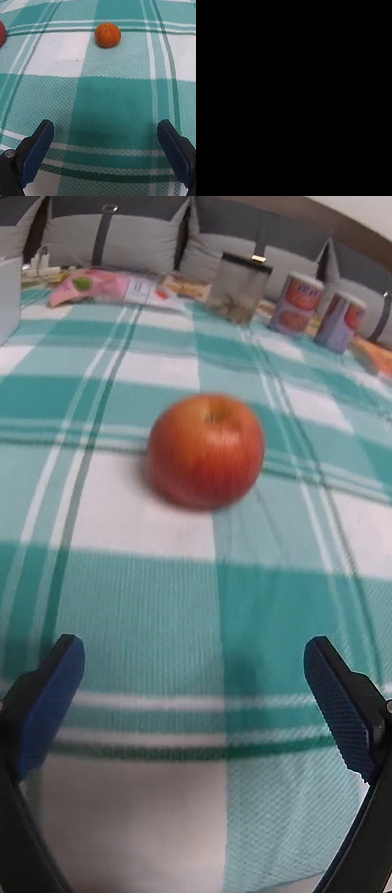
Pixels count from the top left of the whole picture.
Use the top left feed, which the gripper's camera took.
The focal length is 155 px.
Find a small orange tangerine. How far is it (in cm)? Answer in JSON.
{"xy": [107, 34], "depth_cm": 17.0}
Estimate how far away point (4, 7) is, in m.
0.31
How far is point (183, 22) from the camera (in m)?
0.20
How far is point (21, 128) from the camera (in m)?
0.14
